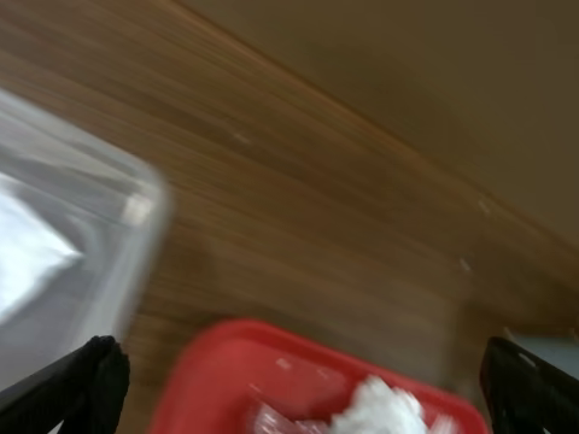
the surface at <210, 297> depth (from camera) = 28.9 centimetres.
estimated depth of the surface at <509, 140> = 34.6 centimetres.
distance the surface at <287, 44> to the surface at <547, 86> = 20.4 centimetres.
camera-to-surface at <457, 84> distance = 30.8 centimetres.
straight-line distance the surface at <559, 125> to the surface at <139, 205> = 33.7 centimetres.
